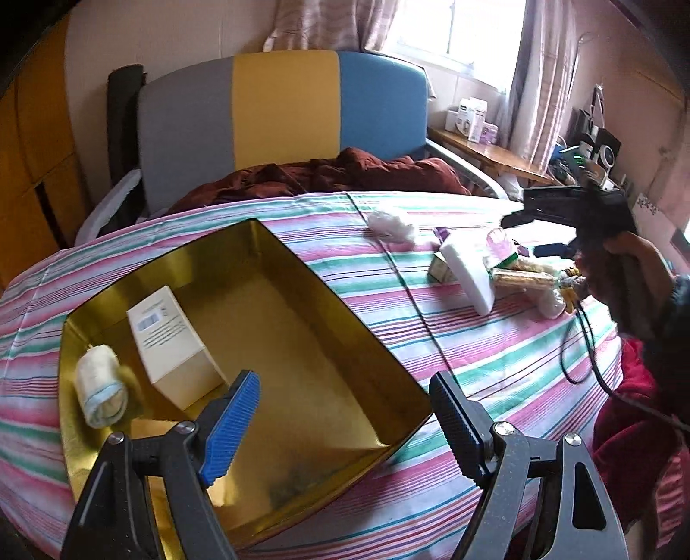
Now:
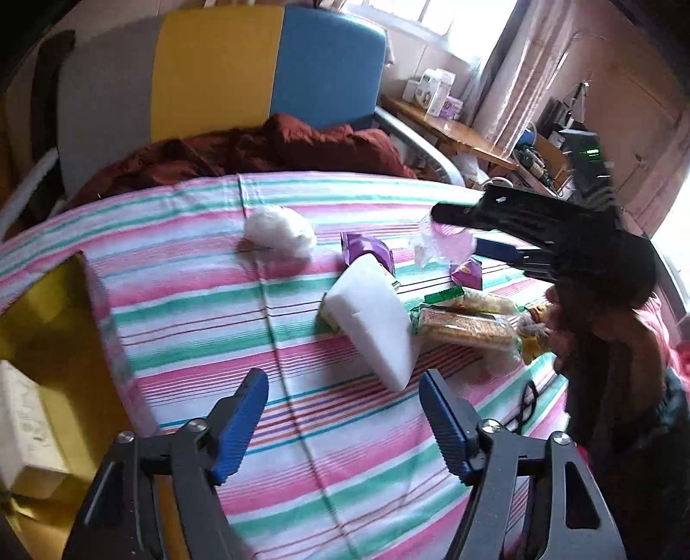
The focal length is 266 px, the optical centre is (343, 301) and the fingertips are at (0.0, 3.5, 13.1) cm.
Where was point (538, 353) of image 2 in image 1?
[575, 300]
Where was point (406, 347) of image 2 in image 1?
[489, 288]
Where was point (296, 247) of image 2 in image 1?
[406, 234]
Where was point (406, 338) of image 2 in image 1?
[488, 282]
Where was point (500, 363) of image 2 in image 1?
[549, 306]
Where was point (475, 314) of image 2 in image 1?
[528, 271]
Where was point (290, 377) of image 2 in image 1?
[419, 304]
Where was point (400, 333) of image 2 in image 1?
[484, 277]
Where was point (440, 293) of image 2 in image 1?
[503, 261]
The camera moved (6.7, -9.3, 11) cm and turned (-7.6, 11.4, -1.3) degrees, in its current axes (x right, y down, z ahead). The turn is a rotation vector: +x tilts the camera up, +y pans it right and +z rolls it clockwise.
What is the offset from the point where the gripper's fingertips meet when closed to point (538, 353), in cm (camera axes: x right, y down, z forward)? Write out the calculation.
In image 1: (575, 300)
Lens distortion: too large to triangulate
Estimated depth ≈ 22.7 cm
Right of the camera ≈ 21.2 cm
Down from the camera ≈ 5.7 cm
Offset = (right, down, depth) − fingertips = (21.2, 5.7, 22.7) − (0.0, 3.5, 13.1) = (21.2, 2.2, 9.6) cm
Between the fingers? no
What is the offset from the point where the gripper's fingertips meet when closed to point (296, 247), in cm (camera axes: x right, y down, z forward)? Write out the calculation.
In image 1: (406, 234)
Lens distortion: too large to triangulate
Estimated depth ≈ 24.7 cm
Right of the camera ≈ -4.5 cm
Down from the camera ≈ -5.1 cm
Offset = (right, down, depth) − fingertips = (-4.5, -5.1, 24.7) − (0.0, 3.5, 13.1) = (-4.5, -8.6, 11.6) cm
Between the fingers? no
